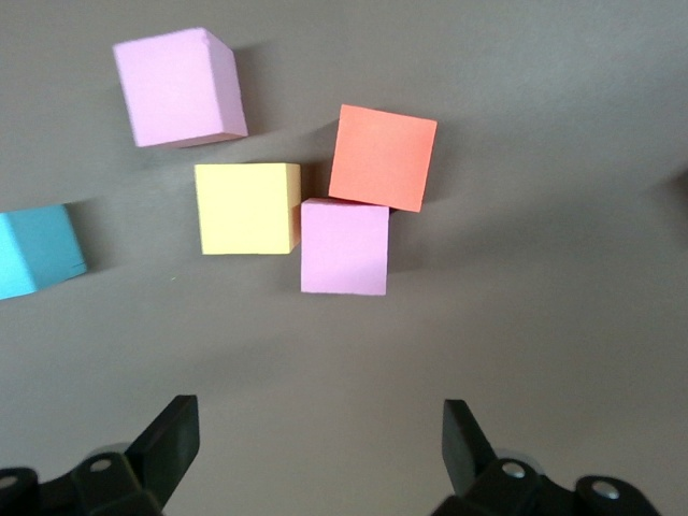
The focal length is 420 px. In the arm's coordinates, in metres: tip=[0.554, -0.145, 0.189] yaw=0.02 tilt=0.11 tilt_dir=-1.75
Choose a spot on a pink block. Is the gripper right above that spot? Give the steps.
Pink block: pixel (177, 75)
Where the gripper would land: (340, 290)
Offset right in the image: about -0.098 m
Offset up in the image: about 0.161 m
Image right, in the arm's axes = (cos(yaw), sin(yaw)) = (cos(0.02), sin(0.02)) = (1.000, 0.020)
Image up, in the arm's axes = (-sin(yaw), cos(yaw)) = (-0.020, 1.000)
Move = offset right * image right + offset up * image up = -0.098 * (1.000, 0.020) + 0.161 * (-0.020, 1.000) = (-0.101, 0.159) m
New position = tip + move = (0.554, -0.145) + (-0.101, 0.159) = (0.453, 0.014) m
Length of the move = sqrt((-0.101)^2 + 0.159^2) = 0.188 m
Lined up (within 0.02 m)? 0.188 >= 0.02, so no
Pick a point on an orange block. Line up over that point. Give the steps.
Orange block: pixel (383, 149)
Where the gripper would land: (340, 290)
Offset right in the image: about 0.033 m
Offset up in the image: about 0.112 m
Image right, in the arm's axes = (cos(yaw), sin(yaw)) = (cos(0.02), sin(0.02)) = (1.000, 0.020)
Image up, in the arm's axes = (-sin(yaw), cos(yaw)) = (-0.020, 1.000)
Move = offset right * image right + offset up * image up = 0.033 * (1.000, 0.020) + 0.112 * (-0.020, 1.000) = (0.031, 0.113) m
New position = tip + move = (0.554, -0.145) + (0.031, 0.113) = (0.585, -0.032) m
Length of the move = sqrt(0.031^2 + 0.113^2) = 0.117 m
Lined up to begin with (within 0.02 m)? 0.117 >= 0.02, so no
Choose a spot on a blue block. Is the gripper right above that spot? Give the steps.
Blue block: pixel (41, 257)
Where the gripper would land: (340, 290)
Offset right in the image: about -0.221 m
Offset up in the image: about 0.042 m
Image right, in the arm's axes = (cos(yaw), sin(yaw)) = (cos(0.02), sin(0.02)) = (1.000, 0.020)
Image up, in the arm's axes = (-sin(yaw), cos(yaw)) = (-0.020, 1.000)
Move = offset right * image right + offset up * image up = -0.221 * (1.000, 0.020) + 0.042 * (-0.020, 1.000) = (-0.222, 0.038) m
New position = tip + move = (0.554, -0.145) + (-0.222, 0.038) = (0.332, -0.107) m
Length of the move = sqrt((-0.222)^2 + 0.038^2) = 0.225 m
Lined up (within 0.02 m)? 0.225 >= 0.02, so no
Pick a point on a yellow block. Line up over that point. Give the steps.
Yellow block: pixel (249, 214)
Where the gripper would land: (340, 290)
Offset right in the image: about -0.057 m
Offset up in the image: about 0.072 m
Image right, in the arm's axes = (cos(yaw), sin(yaw)) = (cos(0.02), sin(0.02)) = (1.000, 0.020)
Image up, in the arm's axes = (-sin(yaw), cos(yaw)) = (-0.020, 1.000)
Move = offset right * image right + offset up * image up = -0.057 * (1.000, 0.020) + 0.072 * (-0.020, 1.000) = (-0.058, 0.071) m
New position = tip + move = (0.554, -0.145) + (-0.058, 0.071) = (0.496, -0.074) m
Length of the move = sqrt((-0.058)^2 + 0.071^2) = 0.092 m
Lined up to begin with (within 0.02 m)? 0.092 >= 0.02, so no
